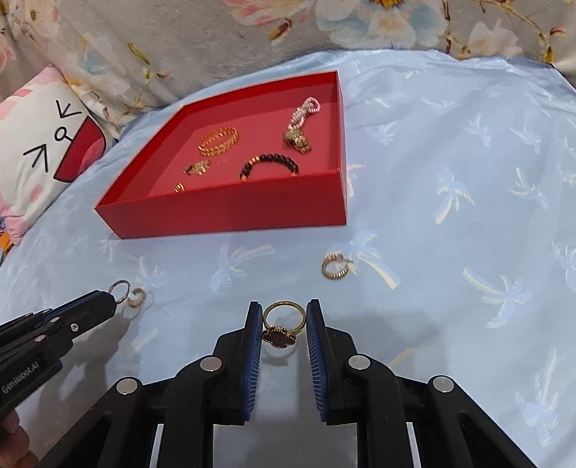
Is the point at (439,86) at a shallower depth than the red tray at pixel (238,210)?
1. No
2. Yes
1. No

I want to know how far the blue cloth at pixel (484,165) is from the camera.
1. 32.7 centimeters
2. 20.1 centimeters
2. 20.1 centimeters

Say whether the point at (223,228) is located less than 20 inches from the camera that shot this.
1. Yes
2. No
1. Yes

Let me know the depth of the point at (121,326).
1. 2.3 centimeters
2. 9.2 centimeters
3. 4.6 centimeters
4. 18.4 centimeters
4. 18.4 centimeters

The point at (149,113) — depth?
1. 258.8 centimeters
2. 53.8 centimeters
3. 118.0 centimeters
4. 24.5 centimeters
2. 53.8 centimeters

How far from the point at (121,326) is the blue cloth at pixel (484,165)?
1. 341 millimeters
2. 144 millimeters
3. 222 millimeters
1. 341 millimeters

